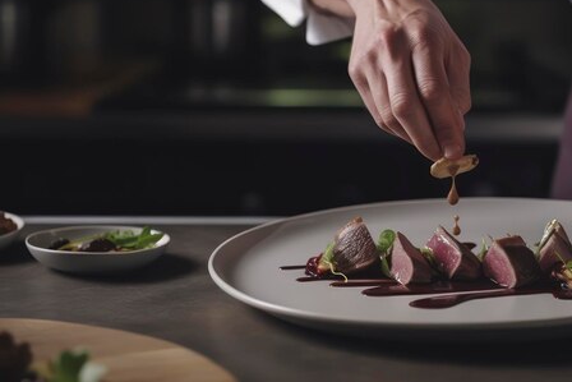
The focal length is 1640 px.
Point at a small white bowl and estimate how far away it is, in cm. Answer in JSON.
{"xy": [91, 257], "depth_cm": 111.5}
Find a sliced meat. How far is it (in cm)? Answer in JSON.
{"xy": [511, 262], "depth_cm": 108.8}
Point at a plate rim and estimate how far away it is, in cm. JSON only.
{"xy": [484, 327], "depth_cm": 95.7}
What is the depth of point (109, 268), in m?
1.12
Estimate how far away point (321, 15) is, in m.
1.47
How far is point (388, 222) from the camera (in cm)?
130.0
